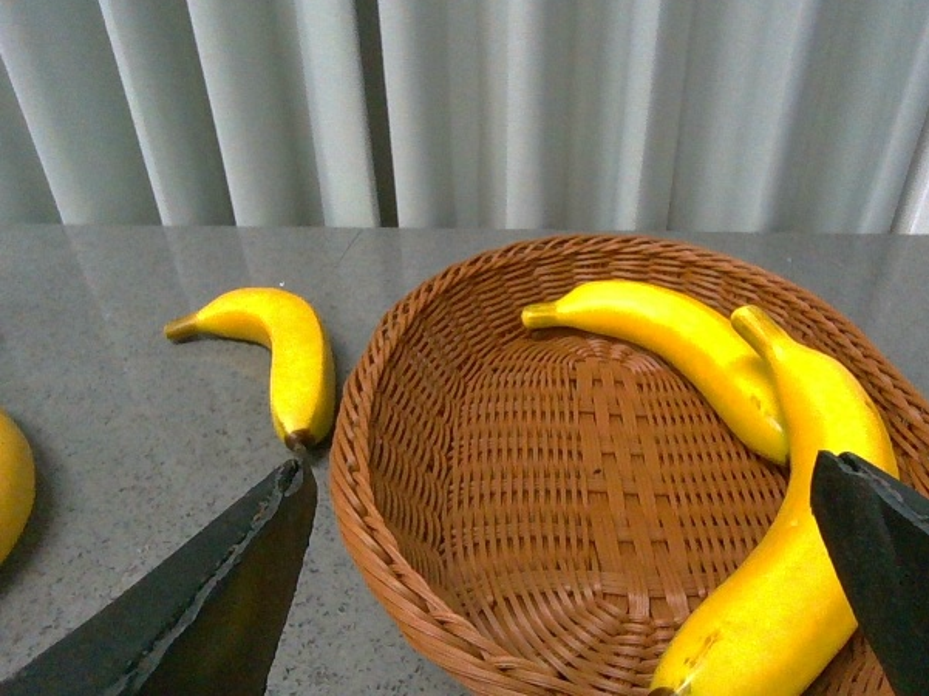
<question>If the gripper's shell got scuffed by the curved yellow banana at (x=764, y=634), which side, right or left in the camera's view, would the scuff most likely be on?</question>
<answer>right</answer>
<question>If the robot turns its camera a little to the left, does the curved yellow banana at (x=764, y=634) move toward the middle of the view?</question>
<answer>no</answer>
